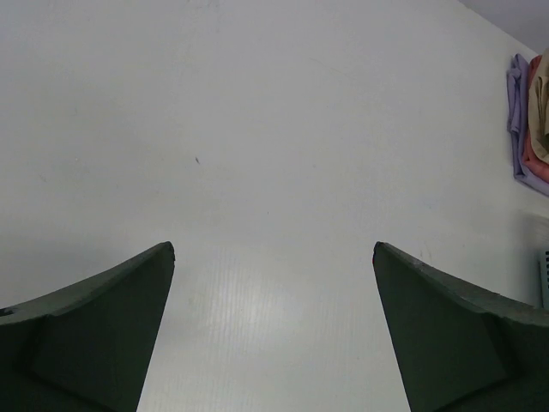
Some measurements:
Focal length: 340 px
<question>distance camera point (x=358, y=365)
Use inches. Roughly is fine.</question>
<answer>Point (x=358, y=365) sits about 14 inches away.</answer>
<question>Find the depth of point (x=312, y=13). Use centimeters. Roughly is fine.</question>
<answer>43 centimeters.</answer>
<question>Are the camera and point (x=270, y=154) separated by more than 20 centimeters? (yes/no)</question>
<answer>Yes.</answer>
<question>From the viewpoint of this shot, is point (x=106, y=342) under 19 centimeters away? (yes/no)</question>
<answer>Yes.</answer>
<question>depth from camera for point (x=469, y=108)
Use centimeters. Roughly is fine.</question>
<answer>Depth: 54 centimeters.</answer>
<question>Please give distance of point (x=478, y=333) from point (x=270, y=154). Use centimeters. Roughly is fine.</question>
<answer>Around 31 centimeters.</answer>
